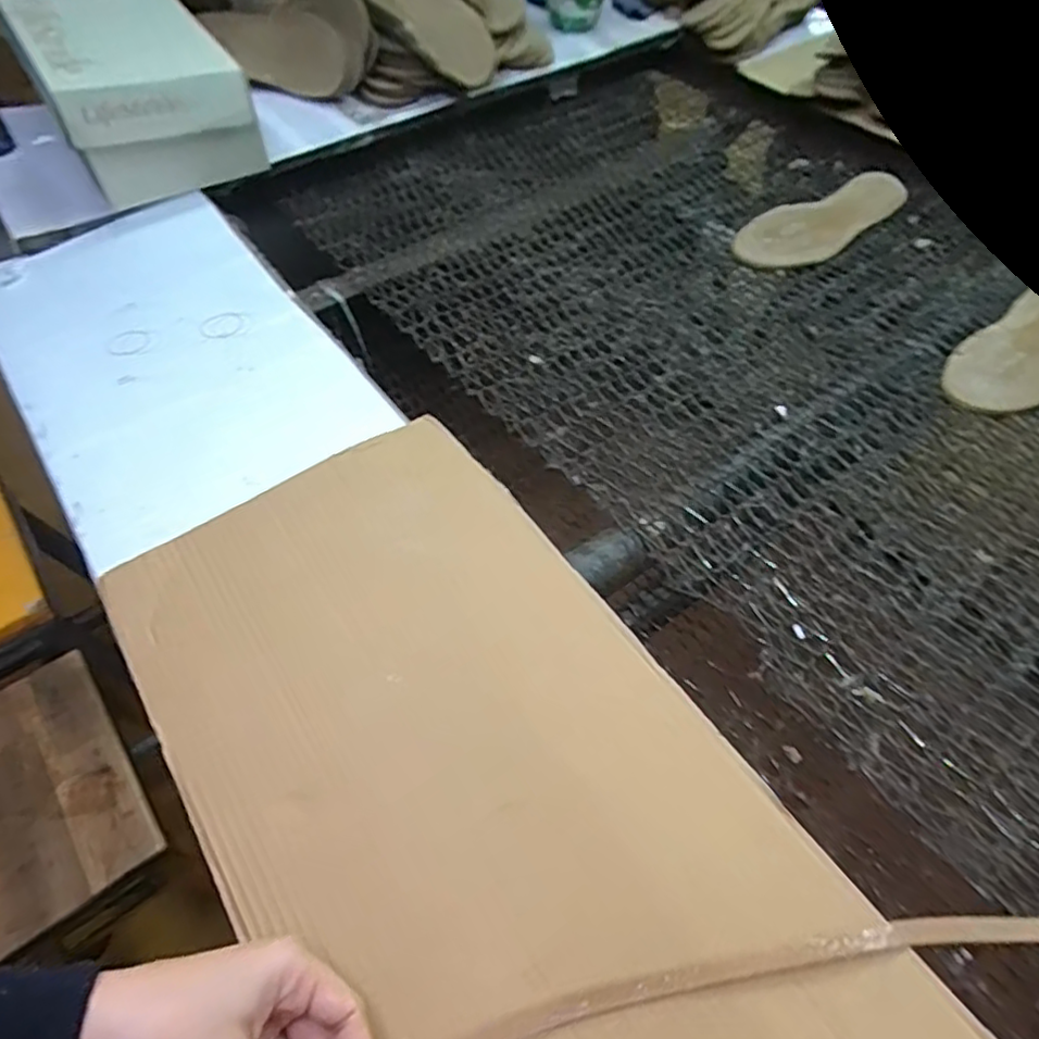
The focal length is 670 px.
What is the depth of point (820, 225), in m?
0.77
